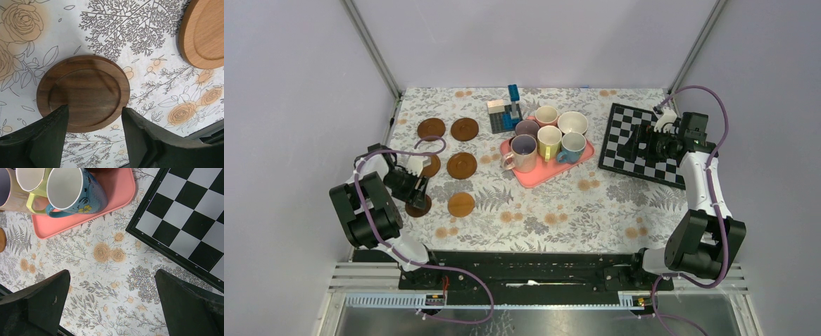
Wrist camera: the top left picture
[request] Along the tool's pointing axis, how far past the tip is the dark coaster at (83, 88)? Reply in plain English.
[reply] It's 0.6 in.
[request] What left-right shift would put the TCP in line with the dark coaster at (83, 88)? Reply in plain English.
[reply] Around 0.5 in to the left.
